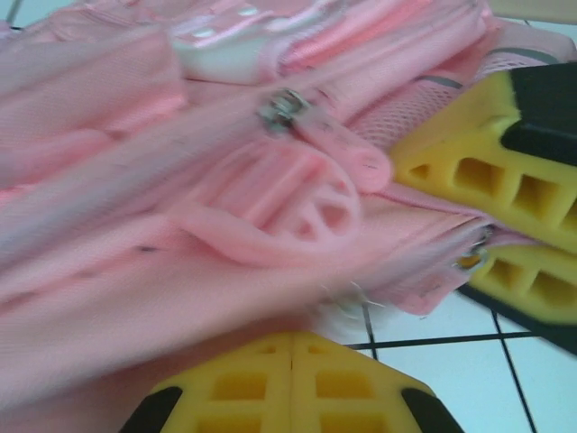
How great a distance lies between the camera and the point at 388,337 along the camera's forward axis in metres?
0.245

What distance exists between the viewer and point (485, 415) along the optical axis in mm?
230

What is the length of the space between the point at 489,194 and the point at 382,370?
50mm

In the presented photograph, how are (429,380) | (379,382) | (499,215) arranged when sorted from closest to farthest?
(379,382)
(499,215)
(429,380)

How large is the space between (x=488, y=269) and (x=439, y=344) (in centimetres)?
17.7

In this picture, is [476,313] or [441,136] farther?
[476,313]

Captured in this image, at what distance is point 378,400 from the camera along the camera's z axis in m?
0.061

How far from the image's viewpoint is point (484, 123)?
79 millimetres

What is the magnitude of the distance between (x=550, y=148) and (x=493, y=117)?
0.042 feet

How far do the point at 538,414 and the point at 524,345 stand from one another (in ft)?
0.143

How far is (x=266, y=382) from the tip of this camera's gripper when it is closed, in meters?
0.025

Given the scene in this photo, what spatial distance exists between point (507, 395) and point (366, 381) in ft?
0.766

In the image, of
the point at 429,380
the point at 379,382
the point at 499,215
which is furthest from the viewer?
the point at 429,380

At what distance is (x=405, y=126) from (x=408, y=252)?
47 mm

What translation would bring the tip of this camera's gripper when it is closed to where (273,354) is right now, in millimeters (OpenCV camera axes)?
(-4, -5, -16)

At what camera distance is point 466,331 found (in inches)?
10.06

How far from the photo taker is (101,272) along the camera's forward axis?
86 mm

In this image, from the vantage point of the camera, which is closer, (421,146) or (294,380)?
(294,380)

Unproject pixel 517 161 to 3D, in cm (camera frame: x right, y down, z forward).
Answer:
(5.1, -1.2, 7.8)

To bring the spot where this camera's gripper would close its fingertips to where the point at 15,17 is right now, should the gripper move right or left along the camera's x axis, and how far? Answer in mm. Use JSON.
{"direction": "left", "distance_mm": 259}

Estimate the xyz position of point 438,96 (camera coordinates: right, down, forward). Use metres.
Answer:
(0.053, -0.043, 0.124)

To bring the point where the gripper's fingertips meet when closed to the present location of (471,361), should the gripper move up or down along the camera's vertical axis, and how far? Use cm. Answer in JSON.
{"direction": "down", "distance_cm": 6.5}

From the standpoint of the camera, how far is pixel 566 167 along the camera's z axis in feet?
0.235

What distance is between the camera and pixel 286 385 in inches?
2.56

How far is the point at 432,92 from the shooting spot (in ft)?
0.409

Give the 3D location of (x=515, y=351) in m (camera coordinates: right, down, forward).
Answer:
(0.164, 0.096, 0.254)

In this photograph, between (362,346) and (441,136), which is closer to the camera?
(441,136)
